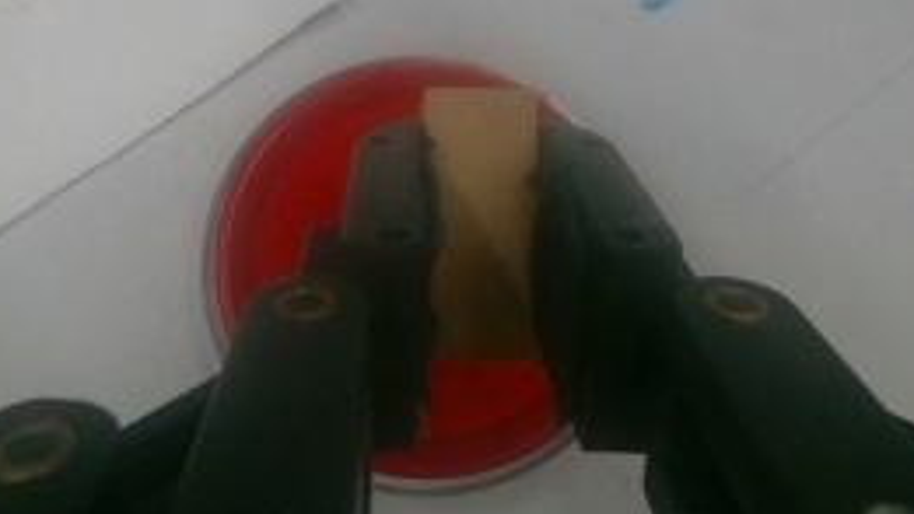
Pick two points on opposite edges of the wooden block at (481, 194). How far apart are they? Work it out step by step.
Physical size ≈ 3.5 cm
Edge pixels: (481, 89), (481, 361)
Size in the image = 361 - 89 = 272 px
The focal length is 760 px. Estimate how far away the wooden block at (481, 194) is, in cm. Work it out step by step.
Depth = focal length · physical size / size in the image = 760 · 3.5 / 272 = 9.8 cm
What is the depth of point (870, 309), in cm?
15.2
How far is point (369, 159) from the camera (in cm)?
9.3
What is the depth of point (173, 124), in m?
0.16
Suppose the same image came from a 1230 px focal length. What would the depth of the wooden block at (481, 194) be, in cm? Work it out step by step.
Depth = focal length · physical size / size in the image = 1230 · 3.5 / 272 = 15.8 cm
